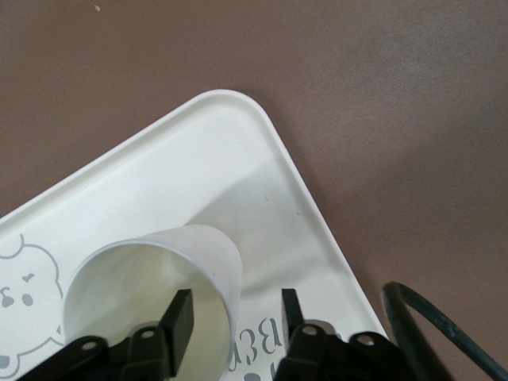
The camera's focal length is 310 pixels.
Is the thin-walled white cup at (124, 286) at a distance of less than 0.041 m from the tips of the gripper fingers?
Nope
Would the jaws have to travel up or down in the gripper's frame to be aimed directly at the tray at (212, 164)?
up
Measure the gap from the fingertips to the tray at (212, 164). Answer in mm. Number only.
88
